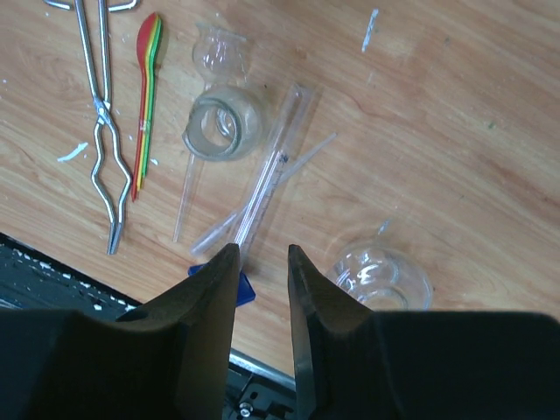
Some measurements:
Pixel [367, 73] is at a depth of 0.235 m.
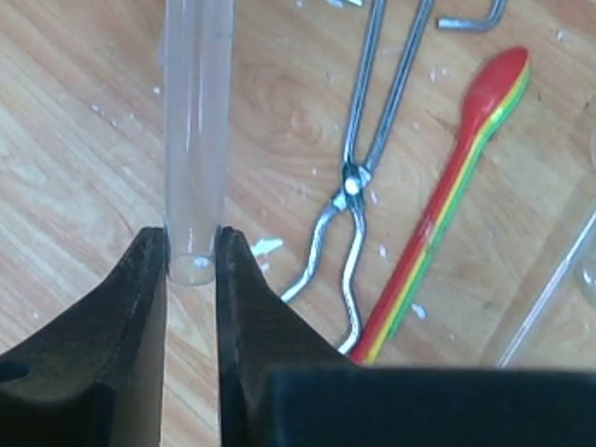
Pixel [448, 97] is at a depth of 0.265 m.
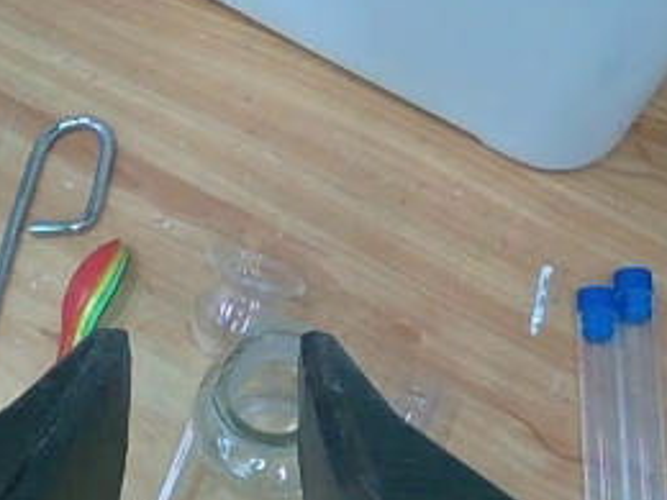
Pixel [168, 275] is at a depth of 0.346 m.
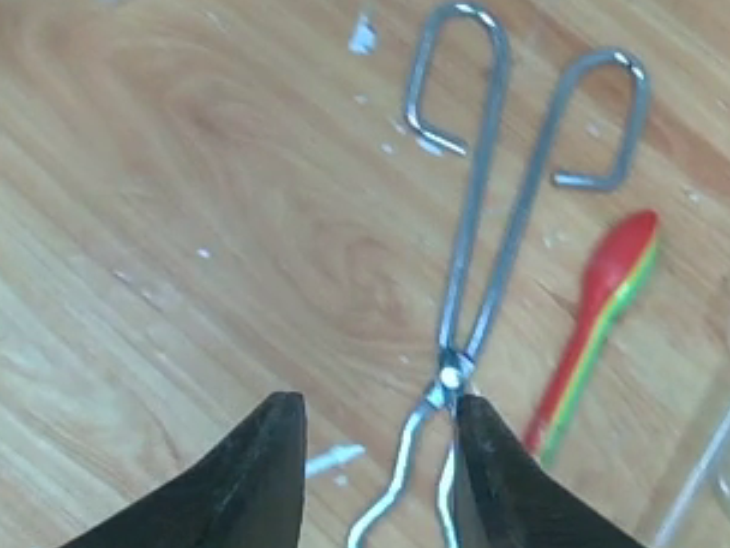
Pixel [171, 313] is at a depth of 0.293 m.
